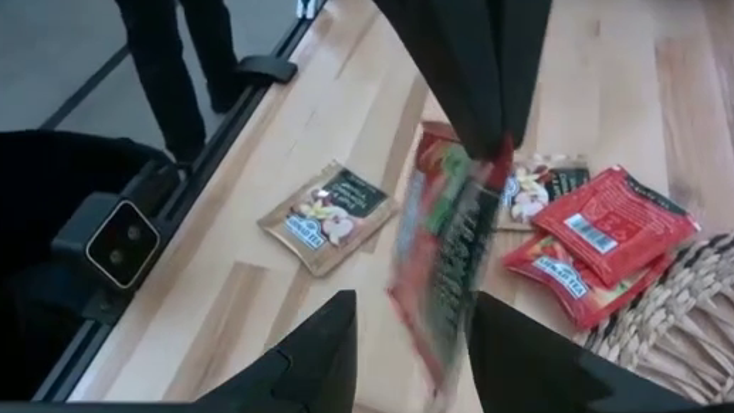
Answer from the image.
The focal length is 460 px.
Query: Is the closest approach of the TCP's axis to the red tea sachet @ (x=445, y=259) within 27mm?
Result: Yes.
